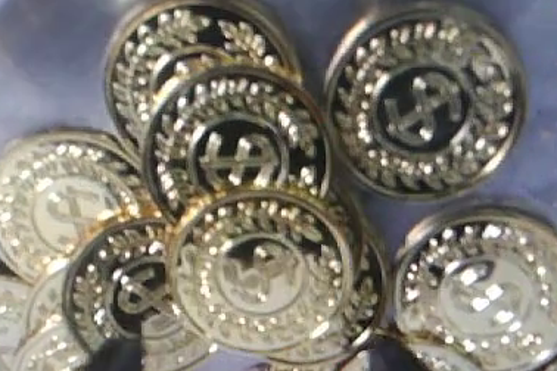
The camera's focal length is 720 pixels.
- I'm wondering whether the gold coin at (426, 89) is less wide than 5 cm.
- Yes.
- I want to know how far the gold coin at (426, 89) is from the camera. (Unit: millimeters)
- ~124 mm.
